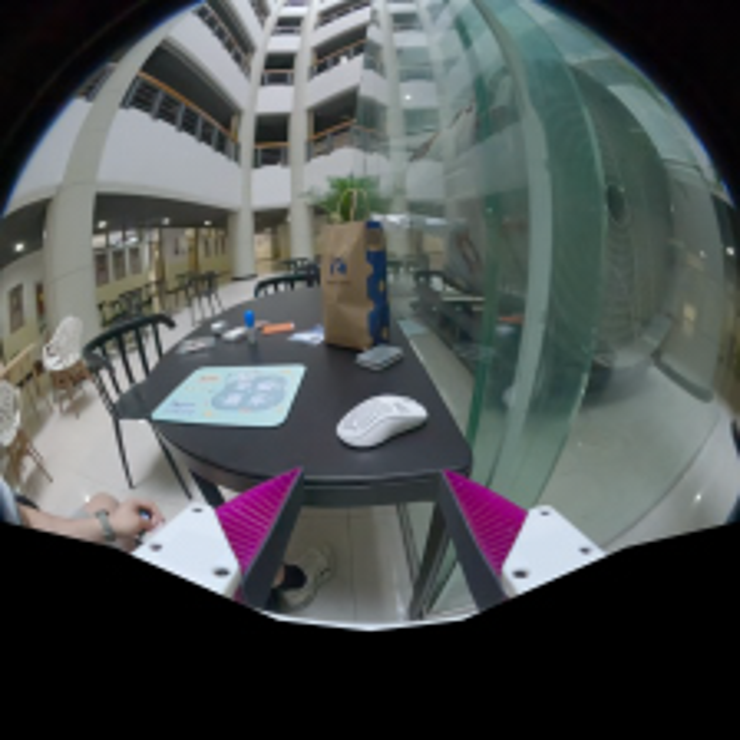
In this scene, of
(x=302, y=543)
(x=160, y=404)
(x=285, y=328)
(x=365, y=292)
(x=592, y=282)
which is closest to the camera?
(x=592, y=282)

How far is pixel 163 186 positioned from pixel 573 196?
6.23 m

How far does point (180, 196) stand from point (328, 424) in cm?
650.6

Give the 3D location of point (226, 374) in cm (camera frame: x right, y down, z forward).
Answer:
(-30.4, 1.2, 55.7)

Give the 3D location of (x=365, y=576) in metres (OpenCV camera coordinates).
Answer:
(-0.021, 0.807, 0.911)

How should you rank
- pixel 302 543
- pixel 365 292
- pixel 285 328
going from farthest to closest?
1. pixel 302 543
2. pixel 285 328
3. pixel 365 292

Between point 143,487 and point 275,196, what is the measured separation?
27.975 feet

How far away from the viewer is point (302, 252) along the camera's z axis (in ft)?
25.41

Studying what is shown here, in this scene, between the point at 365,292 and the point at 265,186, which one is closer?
the point at 365,292

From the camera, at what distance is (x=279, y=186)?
7093 millimetres

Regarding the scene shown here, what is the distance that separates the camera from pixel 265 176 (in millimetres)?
6833

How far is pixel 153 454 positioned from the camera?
1.45m

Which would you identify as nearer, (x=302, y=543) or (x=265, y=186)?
(x=302, y=543)

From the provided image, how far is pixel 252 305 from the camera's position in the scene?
1232 mm

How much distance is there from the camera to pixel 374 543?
3.501 feet

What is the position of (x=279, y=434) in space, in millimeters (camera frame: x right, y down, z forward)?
(-126, 90, 380)

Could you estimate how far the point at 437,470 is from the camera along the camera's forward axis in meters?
0.31

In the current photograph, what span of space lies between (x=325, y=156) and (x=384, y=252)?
8.75 meters

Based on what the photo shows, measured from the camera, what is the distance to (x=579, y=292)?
0.21 m

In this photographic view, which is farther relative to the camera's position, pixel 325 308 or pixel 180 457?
pixel 325 308

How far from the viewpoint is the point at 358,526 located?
3.770 feet

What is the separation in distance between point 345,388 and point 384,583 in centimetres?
88.1

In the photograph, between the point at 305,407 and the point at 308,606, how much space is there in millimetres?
880
